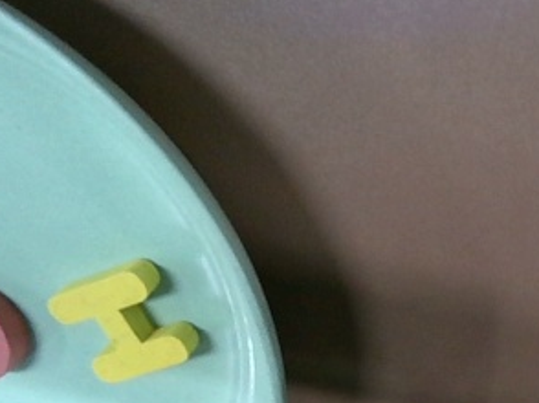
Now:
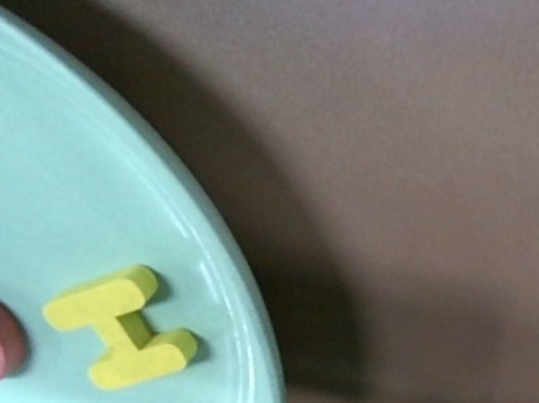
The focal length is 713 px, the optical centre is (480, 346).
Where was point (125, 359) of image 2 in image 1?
[128, 352]
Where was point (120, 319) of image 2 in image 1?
[123, 312]
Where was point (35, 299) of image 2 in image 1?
[40, 293]
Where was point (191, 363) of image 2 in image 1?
[193, 356]
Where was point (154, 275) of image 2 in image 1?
[157, 268]
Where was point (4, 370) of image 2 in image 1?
[9, 364]
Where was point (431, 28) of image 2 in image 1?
[426, 24]
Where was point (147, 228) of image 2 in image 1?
[149, 222]
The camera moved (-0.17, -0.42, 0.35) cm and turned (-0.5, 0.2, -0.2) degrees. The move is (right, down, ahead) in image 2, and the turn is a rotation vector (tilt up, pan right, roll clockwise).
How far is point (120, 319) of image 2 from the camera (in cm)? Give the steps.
Match in image 1: (123, 312)
Lens distortion: small
Without the rotation = (123, 312) rotated by (0.5, -0.2, 0.2) degrees = (120, 304)
Disparity in y = 304 - 319 = -15 px
Pixels from centre = 304 - 346 = -42 px
Depth = (focal length · move down - pixels from centre · move ahead) / disparity = (713 · (-0.42) - (-42) · 0.35) / (-15) = (-299.46 - (-14.7)) / (-15) = -284.76 / (-15) = 19.0 cm
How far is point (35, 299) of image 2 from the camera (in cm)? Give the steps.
Match in image 1: (40, 293)
Lens distortion: small
Without the rotation = (40, 293) rotated by (0.5, -0.2, 0.2) degrees = (36, 285)
Disparity in y = 285 - 299 = -14 px
Pixels from centre = 285 - 346 = -61 px
Depth = (focal length · move down - pixels from centre · move ahead) / disparity = (713 · (-0.42) - (-61) · 0.35) / (-14) = (-299.46 - (-21.35)) / (-14) = -278.11 / (-14) = 19.9 cm
